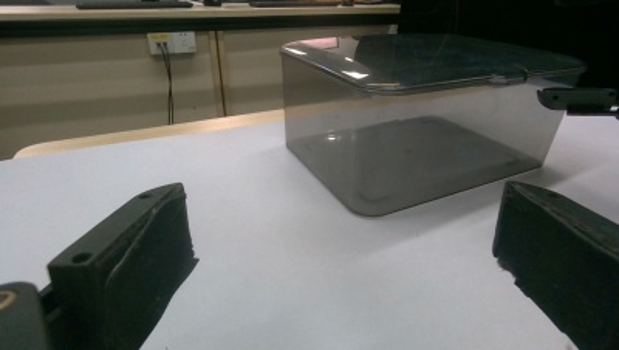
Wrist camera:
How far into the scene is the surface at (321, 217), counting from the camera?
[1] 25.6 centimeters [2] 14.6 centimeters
[1] 25.6 centimeters
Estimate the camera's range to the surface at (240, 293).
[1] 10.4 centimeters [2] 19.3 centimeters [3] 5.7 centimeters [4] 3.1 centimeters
[2] 19.3 centimeters
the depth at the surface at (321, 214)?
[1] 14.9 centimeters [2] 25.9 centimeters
[2] 25.9 centimeters
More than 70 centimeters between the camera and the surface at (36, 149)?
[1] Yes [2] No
[2] No
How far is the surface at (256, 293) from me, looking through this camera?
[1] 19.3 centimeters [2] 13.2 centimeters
[1] 19.3 centimeters
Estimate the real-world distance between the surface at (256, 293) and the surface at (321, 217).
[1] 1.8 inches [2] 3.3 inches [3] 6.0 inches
[2] 3.3 inches
